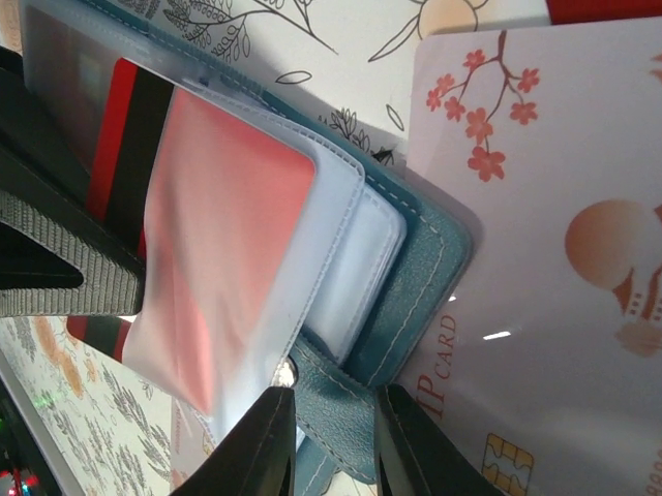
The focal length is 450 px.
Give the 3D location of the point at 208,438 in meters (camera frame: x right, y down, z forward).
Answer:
(-0.046, 0.071, 0.164)

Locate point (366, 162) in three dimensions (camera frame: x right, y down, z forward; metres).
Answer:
(0.007, -0.017, 0.088)

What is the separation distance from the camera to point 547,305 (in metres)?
0.072

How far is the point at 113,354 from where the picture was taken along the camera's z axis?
133mm

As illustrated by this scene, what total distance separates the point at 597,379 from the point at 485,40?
0.186 feet

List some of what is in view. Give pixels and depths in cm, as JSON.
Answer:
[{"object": "pale card", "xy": [595, 258], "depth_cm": 6.6}, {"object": "red card", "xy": [124, 155], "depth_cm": 11.0}, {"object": "card holder", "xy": [419, 258], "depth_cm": 8.3}]

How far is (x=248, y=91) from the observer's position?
0.103m

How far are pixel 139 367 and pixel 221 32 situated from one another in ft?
0.315

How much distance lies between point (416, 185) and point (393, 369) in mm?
39

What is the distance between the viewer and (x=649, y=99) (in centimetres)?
5.8

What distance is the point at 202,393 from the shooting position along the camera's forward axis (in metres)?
0.121

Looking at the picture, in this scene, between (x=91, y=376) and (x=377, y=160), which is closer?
(x=377, y=160)

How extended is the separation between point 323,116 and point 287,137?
0.012 metres

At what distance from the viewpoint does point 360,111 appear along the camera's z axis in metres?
0.089

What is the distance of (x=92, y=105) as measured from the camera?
0.119 metres

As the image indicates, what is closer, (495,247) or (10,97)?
(495,247)

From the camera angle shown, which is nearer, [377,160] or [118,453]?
[377,160]

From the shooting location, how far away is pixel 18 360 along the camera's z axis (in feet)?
1.221
